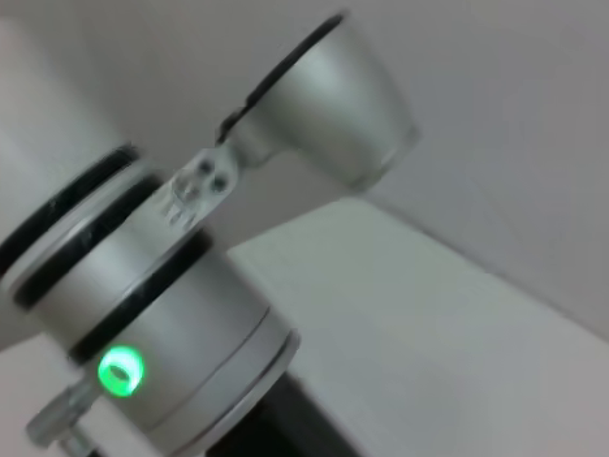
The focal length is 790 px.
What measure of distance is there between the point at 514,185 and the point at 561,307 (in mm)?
103

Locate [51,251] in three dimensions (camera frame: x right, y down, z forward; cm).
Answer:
(-8.0, 0.7, 25.0)

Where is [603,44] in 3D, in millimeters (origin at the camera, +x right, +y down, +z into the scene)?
(176, -109, 467)

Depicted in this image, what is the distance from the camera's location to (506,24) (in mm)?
524

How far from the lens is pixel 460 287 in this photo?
0.671 meters

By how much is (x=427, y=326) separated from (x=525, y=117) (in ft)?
0.616

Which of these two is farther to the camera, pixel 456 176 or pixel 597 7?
pixel 456 176

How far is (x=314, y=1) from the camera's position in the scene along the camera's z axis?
69.9 centimetres

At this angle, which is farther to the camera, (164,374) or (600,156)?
(600,156)

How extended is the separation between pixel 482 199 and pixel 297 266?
197mm

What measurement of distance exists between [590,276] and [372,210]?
0.273m

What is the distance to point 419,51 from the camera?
61.0cm

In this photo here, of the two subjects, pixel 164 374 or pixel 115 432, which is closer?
pixel 164 374

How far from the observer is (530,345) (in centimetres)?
59.2

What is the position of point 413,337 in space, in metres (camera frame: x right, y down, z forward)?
(0.086, 0.087, 0.625)

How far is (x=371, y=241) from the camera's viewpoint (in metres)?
0.754

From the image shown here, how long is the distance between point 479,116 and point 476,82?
1.03 inches

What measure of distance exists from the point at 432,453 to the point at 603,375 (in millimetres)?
136

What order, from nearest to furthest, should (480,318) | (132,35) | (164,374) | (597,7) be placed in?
(164,374)
(597,7)
(480,318)
(132,35)

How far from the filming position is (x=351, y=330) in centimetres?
64.6

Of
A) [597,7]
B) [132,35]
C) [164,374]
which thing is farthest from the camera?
[132,35]

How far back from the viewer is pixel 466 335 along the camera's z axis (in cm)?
61.7

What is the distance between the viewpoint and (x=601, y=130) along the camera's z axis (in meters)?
0.491
